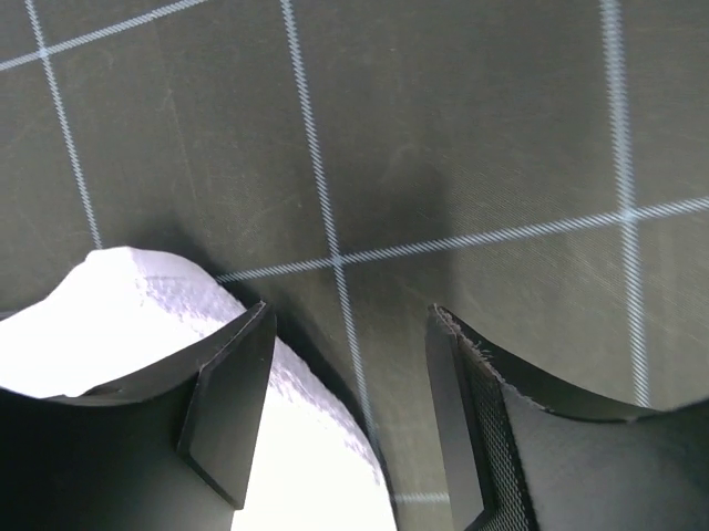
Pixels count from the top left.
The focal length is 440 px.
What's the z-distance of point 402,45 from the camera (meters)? 0.15
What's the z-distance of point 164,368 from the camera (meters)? 0.09
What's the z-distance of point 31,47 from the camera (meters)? 0.18
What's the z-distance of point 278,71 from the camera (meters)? 0.16
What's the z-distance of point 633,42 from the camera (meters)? 0.14
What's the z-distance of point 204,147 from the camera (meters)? 0.17
